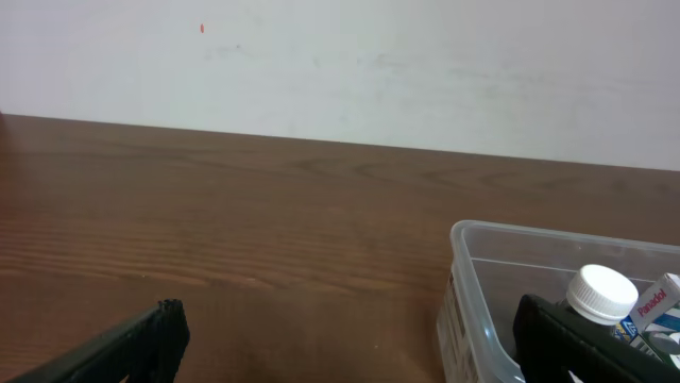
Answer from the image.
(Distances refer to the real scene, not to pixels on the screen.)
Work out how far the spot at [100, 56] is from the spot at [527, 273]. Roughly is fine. 658 millimetres
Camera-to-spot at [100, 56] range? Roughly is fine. 539 millimetres
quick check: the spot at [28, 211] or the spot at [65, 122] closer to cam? the spot at [28, 211]
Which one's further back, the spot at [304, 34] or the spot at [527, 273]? the spot at [304, 34]
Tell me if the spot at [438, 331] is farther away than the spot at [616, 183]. no
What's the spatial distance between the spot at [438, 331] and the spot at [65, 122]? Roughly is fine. 665 millimetres
